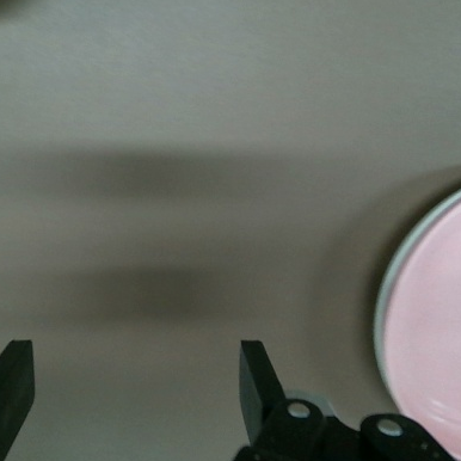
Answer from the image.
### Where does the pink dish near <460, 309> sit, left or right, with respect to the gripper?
right

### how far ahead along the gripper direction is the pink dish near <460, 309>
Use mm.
137 millimetres

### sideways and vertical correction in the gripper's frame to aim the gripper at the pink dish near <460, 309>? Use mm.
right: 206 millimetres / down: 33 millimetres

